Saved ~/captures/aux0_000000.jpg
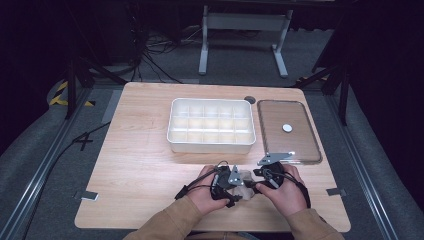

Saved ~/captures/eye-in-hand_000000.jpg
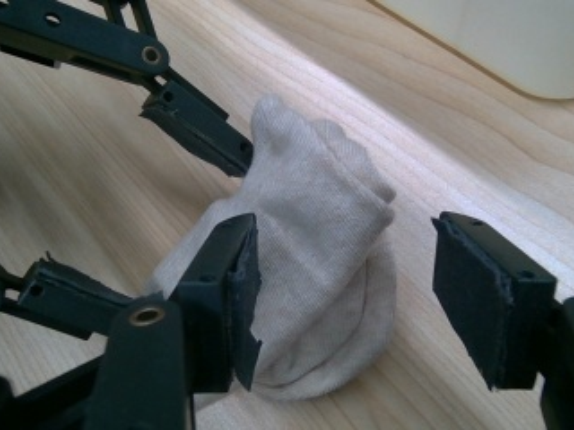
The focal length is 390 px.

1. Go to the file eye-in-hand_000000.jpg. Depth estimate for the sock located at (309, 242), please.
8.9 cm
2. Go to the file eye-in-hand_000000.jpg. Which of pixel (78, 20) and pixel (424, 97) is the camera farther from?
pixel (424, 97)
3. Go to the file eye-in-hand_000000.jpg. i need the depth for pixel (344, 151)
8.9 cm
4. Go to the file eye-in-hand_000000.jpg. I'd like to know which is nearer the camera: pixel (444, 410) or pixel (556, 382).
pixel (556, 382)
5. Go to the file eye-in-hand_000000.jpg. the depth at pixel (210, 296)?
6.3 cm
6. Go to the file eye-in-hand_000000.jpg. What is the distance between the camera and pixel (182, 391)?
4.8 cm
